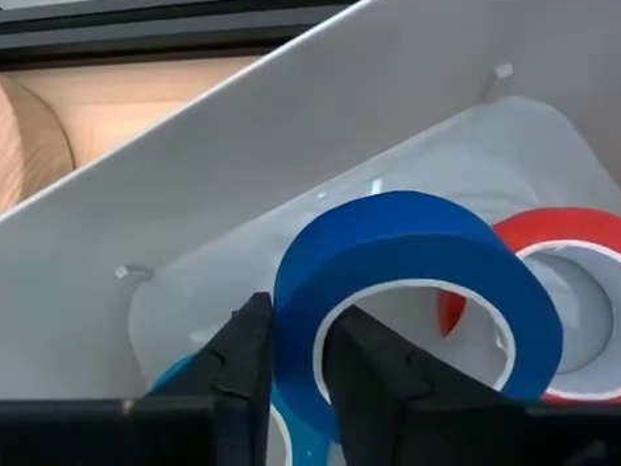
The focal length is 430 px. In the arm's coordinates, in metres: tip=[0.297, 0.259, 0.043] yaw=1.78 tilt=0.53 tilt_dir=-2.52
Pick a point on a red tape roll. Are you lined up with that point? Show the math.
Red tape roll: pixel (586, 235)
Spot straight below the gripper: (293, 307)
Gap right in the image ≈ 0.073 m
Gap up in the image ≈ 0.017 m
Image right, in the arm's axes = (cos(yaw), sin(yaw)) = (cos(1.78), sin(1.78)) = (-0.208, 0.978)
Image up, in the arm's axes = (-sin(yaw), cos(yaw)) = (-0.978, -0.208)
Move = gap right * image right + gap up * image up = 0.073 * (-0.208, 0.978) + 0.017 * (-0.978, -0.208) = (-0.032, 0.068) m
Target = tip + move = (0.297, 0.259) + (-0.032, 0.068) = (0.265, 0.327) m
Length of the move = sqrt((-0.032)^2 + 0.068^2) = 0.075 m
Lined up (within 0.02 m)? 0.075 >= 0.02, so no
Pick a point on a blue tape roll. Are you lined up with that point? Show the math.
Blue tape roll: pixel (398, 239)
Spot straight below the gripper: (293, 307)
Gap right in the image ≈ 0.024 m
Gap up in the image ≈ 0.013 m
Image right, in the arm's axes = (cos(yaw), sin(yaw)) = (cos(1.78), sin(1.78)) = (-0.208, 0.978)
Image up, in the arm's axes = (-sin(yaw), cos(yaw)) = (-0.978, -0.208)
Move = gap right * image right + gap up * image up = 0.024 * (-0.208, 0.978) + 0.013 * (-0.978, -0.208) = (-0.018, 0.021) m
Target = tip + move = (0.297, 0.259) + (-0.018, 0.021) = (0.279, 0.280) m
Length of the move = sqrt((-0.018)^2 + 0.021^2) = 0.028 m
Lined up (within 0.02 m)? 0.028 >= 0.02, so no
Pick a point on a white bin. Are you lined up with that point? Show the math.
White bin: pixel (44, 329)
Spot straight below the gripper: (293, 307)
Gap right in the image ≈ -0.069 m
Gap up in the image ≈ -0.007 m
Image right, in the arm's axes = (cos(yaw), sin(yaw)) = (cos(1.78), sin(1.78)) = (-0.208, 0.978)
Image up, in the arm's axes = (-sin(yaw), cos(yaw)) = (-0.978, -0.208)
Move = gap right * image right + gap up * image up = -0.069 * (-0.208, 0.978) + (-0.007) * (-0.978, -0.208) = (0.021, -0.066) m
Target = tip + move = (0.297, 0.259) + (0.021, -0.066) = (0.318, 0.193) m
Length of the move = sqrt(0.021^2 + (-0.066)^2) = 0.069 m
Lined up (within 0.02 m)? 0.069 >= 0.02, so no
